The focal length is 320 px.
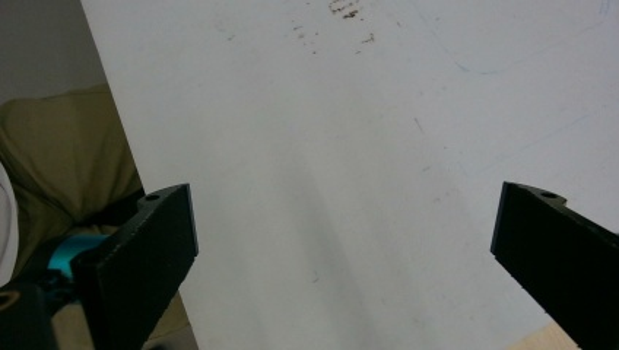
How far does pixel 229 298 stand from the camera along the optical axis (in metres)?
0.24

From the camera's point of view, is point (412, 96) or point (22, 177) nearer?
point (412, 96)

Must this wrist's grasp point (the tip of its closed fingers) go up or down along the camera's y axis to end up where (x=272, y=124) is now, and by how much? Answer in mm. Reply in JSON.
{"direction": "up", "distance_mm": 50}

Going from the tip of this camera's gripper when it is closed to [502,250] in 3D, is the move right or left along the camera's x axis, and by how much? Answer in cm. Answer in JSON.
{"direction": "right", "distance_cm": 4.9}

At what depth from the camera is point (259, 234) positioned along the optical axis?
0.25 meters

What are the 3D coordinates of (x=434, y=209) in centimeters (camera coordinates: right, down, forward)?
(10.1, 2.8, 25.5)

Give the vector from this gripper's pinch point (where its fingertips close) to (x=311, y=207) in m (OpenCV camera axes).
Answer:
(-0.007, 0.020, 0.146)

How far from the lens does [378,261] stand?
9.67 inches

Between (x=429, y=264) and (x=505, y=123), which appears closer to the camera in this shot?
(x=429, y=264)

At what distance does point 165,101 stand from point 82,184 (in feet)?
0.78

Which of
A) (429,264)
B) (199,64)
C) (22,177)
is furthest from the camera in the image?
(22,177)

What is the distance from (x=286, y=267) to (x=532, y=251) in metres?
0.19

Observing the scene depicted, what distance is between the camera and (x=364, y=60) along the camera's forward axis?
294 millimetres

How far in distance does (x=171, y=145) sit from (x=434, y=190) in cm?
22.6

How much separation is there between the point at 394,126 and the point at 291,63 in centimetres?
11.2

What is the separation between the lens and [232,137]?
0.28 metres

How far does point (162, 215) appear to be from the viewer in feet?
0.27

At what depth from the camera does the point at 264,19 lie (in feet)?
1.01

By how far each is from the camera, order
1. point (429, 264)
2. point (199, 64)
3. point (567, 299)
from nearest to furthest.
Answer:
point (567, 299) → point (429, 264) → point (199, 64)

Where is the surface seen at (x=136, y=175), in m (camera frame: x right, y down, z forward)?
(-0.254, 0.002, 0.465)

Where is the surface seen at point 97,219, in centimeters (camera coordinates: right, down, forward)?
(-31.8, 6.7, 47.3)

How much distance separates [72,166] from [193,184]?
259 millimetres

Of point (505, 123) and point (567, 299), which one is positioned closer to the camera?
point (567, 299)

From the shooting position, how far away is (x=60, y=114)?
40.8 centimetres

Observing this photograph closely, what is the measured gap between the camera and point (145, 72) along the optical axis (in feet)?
0.97

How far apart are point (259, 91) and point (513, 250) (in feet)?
0.80

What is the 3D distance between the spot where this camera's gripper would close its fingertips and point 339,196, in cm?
14.9
